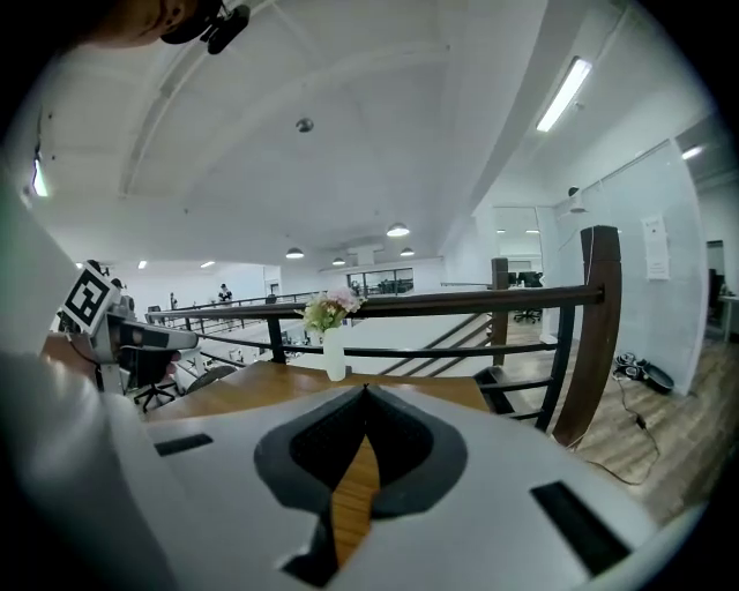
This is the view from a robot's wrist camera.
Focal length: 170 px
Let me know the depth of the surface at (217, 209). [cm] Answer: Approximately 289.5 cm.
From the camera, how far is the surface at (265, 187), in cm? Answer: Approximately 288.6 cm.
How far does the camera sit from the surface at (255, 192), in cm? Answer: Approximately 291.6 cm.
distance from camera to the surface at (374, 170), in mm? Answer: Approximately 2899 mm.
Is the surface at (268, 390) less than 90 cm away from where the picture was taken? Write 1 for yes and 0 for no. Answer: 1
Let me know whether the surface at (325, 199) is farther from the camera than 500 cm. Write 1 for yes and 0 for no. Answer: 0
